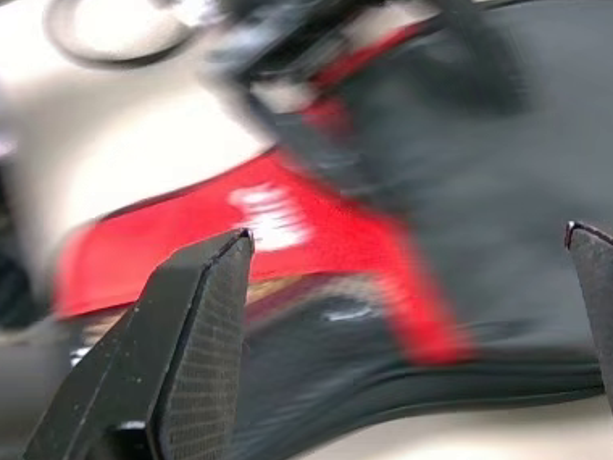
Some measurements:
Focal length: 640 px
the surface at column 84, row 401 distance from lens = 2.6 inches
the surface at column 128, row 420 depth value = 2.5 inches
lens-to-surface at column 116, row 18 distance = 15.3 inches
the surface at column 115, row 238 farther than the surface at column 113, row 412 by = 8.0 inches
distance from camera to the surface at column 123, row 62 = 14.5 inches
